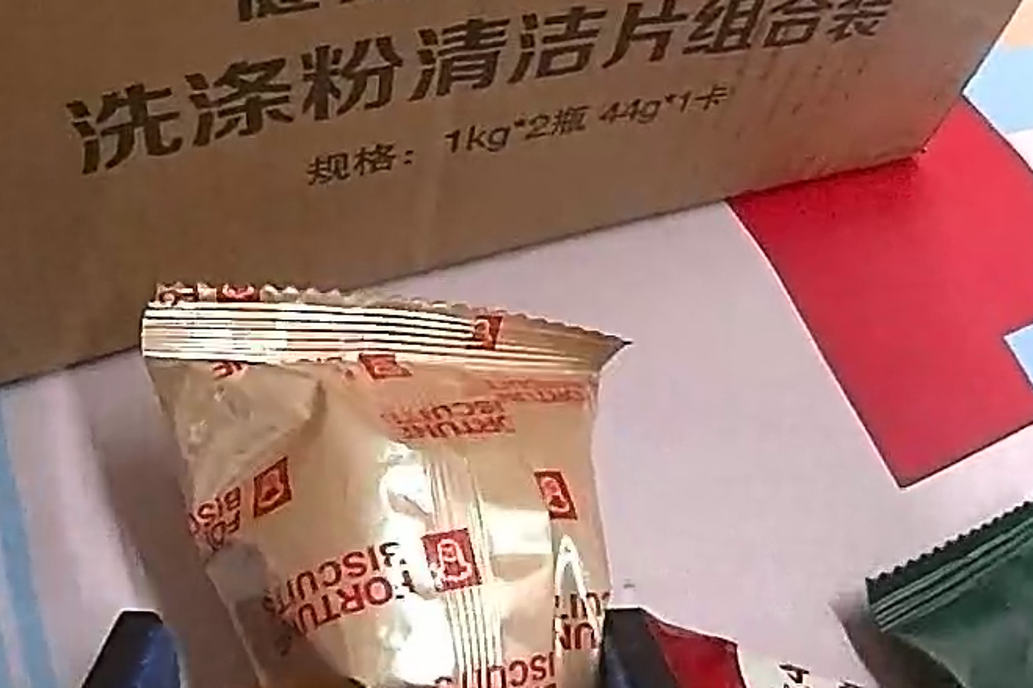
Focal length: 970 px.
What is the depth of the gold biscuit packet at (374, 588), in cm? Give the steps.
Physical span ≈ 4.7 cm
Endpoints: (217, 586), (605, 591)
Apparent span = sqrt((605 - 217)^2 + (591 - 586)^2) = 388 px
Distance = focal length * physical span / apparent span = 970 * 4.7 / 388 = 11.8 cm
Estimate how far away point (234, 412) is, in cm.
11.6
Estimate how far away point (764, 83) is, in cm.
15.1
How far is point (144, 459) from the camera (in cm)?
15.4
